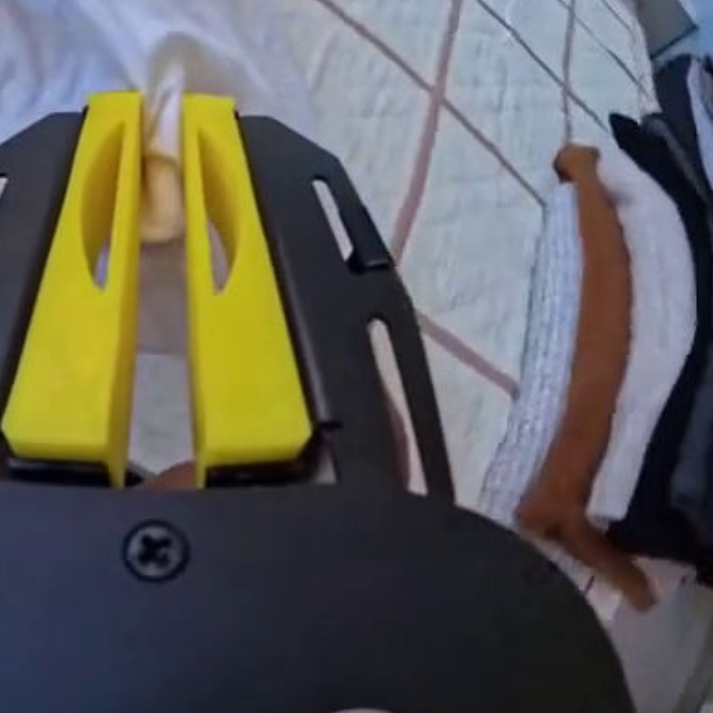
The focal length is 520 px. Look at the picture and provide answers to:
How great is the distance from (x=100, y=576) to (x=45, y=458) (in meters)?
0.020

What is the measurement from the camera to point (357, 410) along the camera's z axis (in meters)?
0.075

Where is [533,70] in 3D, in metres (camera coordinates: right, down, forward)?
(0.225, -0.298, 0.535)

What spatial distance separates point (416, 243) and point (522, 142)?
0.686ft

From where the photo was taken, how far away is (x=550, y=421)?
39.4 cm

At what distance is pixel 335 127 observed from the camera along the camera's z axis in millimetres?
341

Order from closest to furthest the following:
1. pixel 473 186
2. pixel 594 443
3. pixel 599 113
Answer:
pixel 594 443
pixel 473 186
pixel 599 113

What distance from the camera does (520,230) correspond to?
0.467 m

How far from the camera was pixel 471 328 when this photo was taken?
0.406m

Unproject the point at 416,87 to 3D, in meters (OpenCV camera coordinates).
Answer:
(0.062, -0.218, 0.405)

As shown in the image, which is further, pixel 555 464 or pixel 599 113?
pixel 599 113

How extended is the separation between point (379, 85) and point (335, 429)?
1.229 ft

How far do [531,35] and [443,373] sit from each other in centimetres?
44.6

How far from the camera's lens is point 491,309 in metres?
0.424

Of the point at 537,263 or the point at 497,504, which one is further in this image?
the point at 537,263

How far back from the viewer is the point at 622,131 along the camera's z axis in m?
0.441

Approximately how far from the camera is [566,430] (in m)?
0.372

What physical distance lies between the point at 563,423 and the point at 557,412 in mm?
17

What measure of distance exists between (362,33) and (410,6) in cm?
9.2

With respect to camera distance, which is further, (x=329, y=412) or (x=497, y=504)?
(x=497, y=504)

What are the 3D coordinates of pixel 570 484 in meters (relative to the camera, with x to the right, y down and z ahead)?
(0.146, 0.091, 0.353)

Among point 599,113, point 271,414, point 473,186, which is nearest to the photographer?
point 271,414

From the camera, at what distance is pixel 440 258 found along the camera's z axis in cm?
39.3
